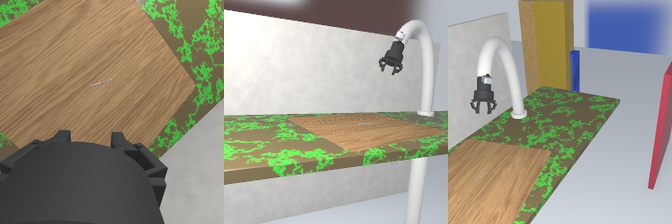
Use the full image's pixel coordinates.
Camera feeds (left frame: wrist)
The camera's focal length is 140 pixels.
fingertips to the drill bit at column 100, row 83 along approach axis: 25.0cm.
